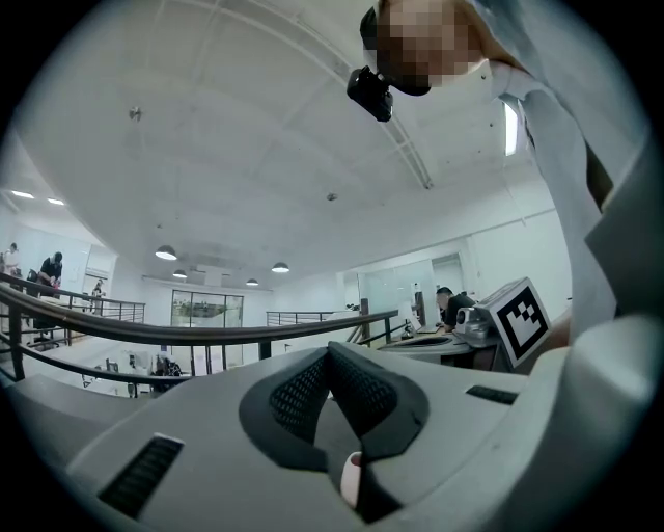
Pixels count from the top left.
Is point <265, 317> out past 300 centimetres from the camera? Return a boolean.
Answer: True
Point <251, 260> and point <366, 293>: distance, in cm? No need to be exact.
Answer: 486 centimetres
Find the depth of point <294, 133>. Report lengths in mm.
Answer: 1951 millimetres
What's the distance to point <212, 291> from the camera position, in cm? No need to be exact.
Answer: 582 centimetres
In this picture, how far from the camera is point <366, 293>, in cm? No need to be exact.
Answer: 549 centimetres
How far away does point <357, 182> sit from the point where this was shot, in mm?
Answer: 2979 millimetres
